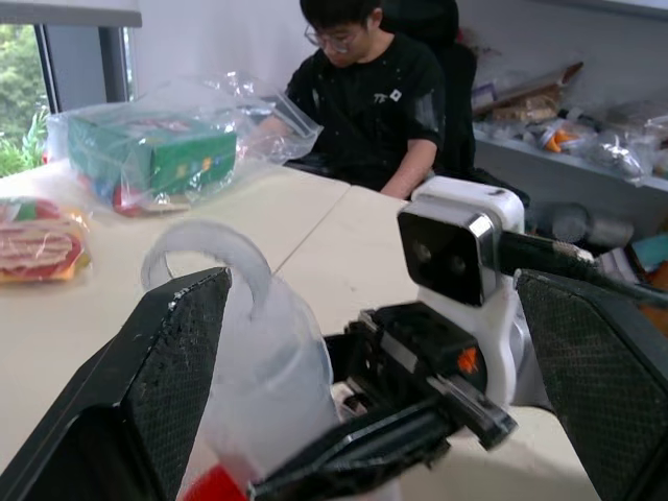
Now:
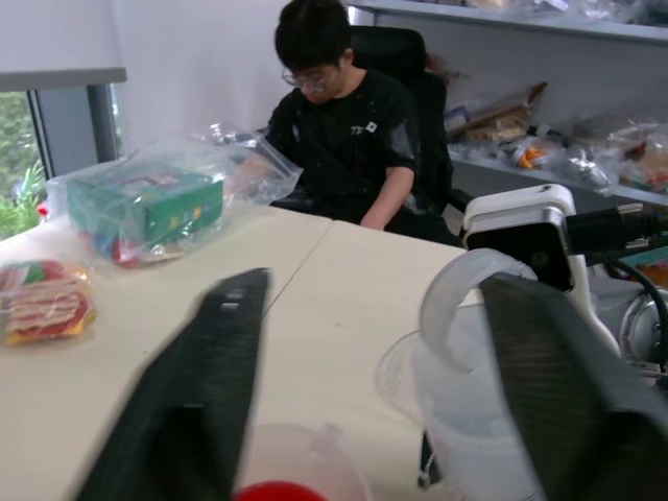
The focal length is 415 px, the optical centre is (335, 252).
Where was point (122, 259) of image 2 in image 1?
[123, 206]
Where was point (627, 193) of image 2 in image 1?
[659, 185]
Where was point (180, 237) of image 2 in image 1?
[187, 188]
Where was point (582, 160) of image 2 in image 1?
[616, 146]
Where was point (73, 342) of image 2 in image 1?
[62, 287]
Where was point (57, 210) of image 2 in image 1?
[58, 150]
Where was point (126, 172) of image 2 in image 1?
[133, 114]
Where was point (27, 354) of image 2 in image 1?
[12, 296]
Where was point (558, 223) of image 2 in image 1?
moved
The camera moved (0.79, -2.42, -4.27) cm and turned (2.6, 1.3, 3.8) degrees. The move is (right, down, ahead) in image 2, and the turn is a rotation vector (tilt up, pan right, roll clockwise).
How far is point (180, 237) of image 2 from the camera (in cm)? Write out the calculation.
In image 1: (187, 188)
Lens distortion: small
Without the rotation = (187, 188) rotated by (-2.6, -1.3, -3.8) degrees = (174, 217)
Parallax in y = 217 - 237 = -20 px
Pixels from centre = 217 - 252 = -35 px
Depth = (focal length * move down - pixels from centre * move ahead) / parallax = (415 * (-2.42) - (-35) * (-4.27)) / (-20) = (-1004.3 - 149.45) / (-20) = -1153.75 / (-20) = 57.7 cm
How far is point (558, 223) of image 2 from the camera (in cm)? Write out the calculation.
In image 1: it moved, so can't triangulate
Depth by eye ≈ 16.6 cm
